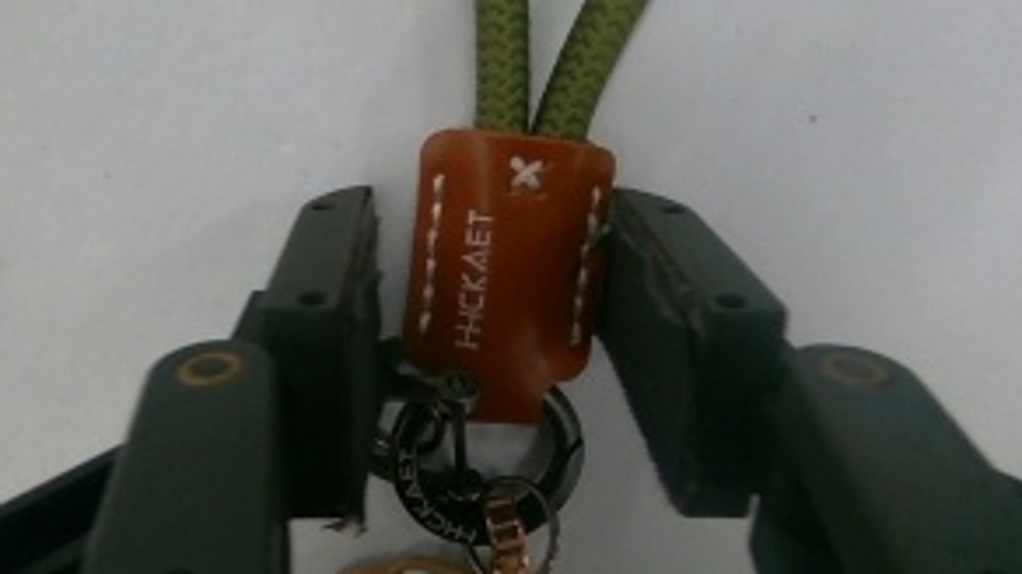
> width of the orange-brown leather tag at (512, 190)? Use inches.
Roughly 0.9in
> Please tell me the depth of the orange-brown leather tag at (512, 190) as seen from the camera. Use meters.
Roughly 0.088m
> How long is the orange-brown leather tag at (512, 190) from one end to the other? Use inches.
Roughly 1.4in
